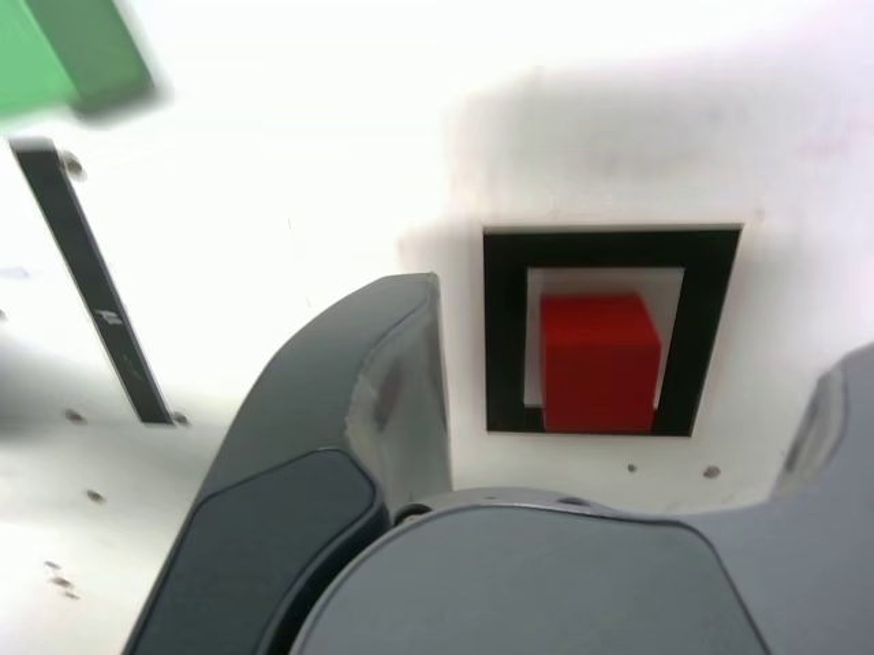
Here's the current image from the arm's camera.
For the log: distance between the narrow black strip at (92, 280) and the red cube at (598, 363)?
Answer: 22.7 centimeters
